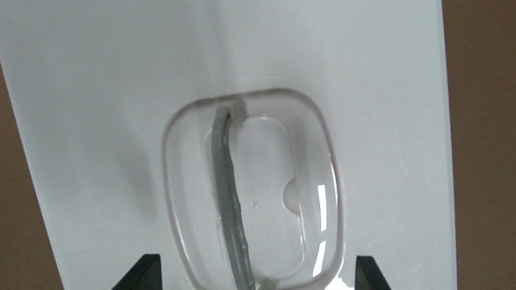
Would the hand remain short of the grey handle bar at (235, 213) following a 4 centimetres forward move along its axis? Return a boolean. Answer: False
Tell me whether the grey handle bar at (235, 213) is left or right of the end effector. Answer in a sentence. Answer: In the photo, the grey handle bar at (235, 213) is found to the left of the gripper.
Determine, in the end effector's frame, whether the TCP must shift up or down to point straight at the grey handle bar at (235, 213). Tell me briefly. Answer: You'd move up.
